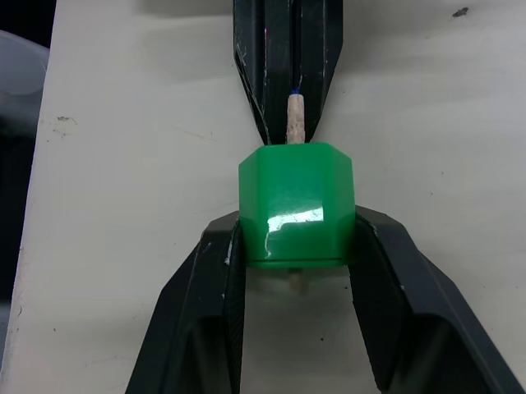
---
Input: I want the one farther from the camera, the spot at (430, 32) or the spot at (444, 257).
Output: the spot at (430, 32)
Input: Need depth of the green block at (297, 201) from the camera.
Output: about 8.0 cm
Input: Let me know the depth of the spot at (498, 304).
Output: about 8.9 cm
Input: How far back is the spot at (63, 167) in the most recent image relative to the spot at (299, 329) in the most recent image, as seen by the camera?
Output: about 2.4 cm
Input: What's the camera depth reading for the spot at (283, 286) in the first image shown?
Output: about 9.2 cm
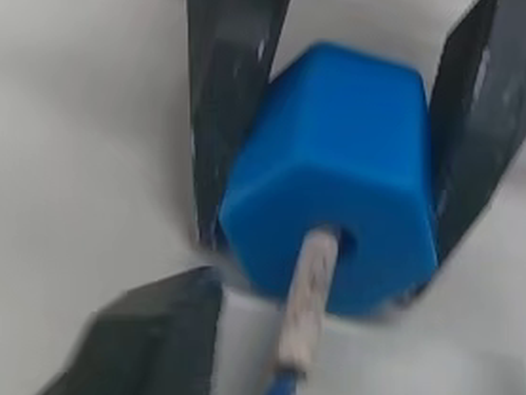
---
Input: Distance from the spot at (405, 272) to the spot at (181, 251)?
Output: about 3.7 cm
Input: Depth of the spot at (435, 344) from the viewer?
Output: about 12.3 cm
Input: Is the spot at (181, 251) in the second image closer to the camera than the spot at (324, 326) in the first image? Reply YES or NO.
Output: NO
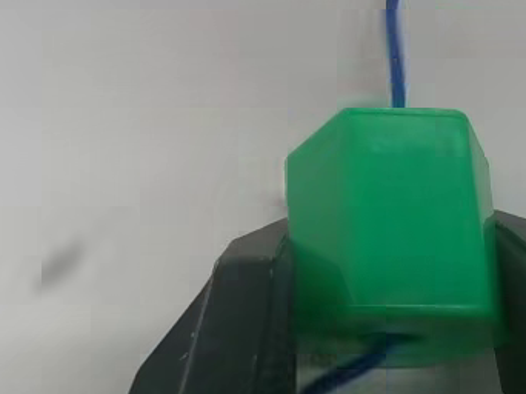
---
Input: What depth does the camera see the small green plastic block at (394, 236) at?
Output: about 7.8 cm
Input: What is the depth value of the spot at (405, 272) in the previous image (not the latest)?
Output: about 10.8 cm
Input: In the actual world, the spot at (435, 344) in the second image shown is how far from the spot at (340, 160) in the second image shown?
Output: about 4.0 cm
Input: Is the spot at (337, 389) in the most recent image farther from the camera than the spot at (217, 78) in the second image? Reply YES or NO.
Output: NO
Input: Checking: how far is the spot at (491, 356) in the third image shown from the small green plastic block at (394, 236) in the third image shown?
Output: about 3.0 cm
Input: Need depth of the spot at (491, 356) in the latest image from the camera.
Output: about 9.1 cm
